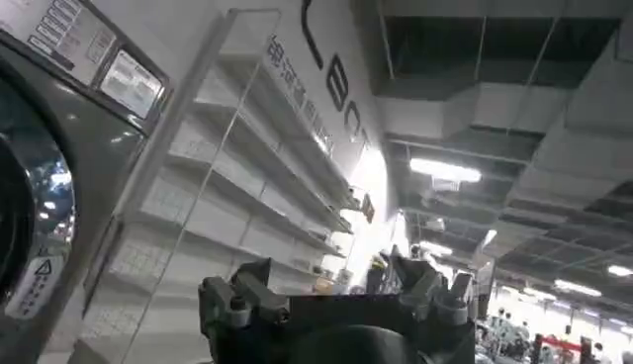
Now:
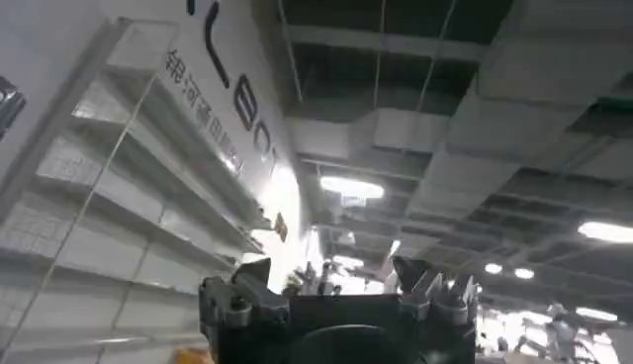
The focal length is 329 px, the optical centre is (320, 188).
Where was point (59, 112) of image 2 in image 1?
[185, 98]
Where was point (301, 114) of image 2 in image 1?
[392, 93]
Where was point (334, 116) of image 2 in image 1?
[429, 94]
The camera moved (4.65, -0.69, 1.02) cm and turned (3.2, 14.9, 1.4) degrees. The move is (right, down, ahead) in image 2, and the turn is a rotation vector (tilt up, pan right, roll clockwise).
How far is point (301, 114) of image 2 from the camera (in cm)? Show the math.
Match in image 1: (392, 93)
Lens distortion: small
Without the rotation = (392, 93) rotated by (-3.2, -14.9, -1.4) degrees = (303, 114)
Shift in x = 303 - 301 = 2 px, too small to triangulate
Estimated depth ≈ 499.6 cm
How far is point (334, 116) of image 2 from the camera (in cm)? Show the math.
Match in image 1: (429, 94)
Lens distortion: small
Without the rotation = (429, 94) rotated by (-3.2, -14.9, -1.4) degrees = (337, 116)
Shift in x = 337 - 334 = 3 px, too small to triangulate
Estimated depth ≈ 484.4 cm
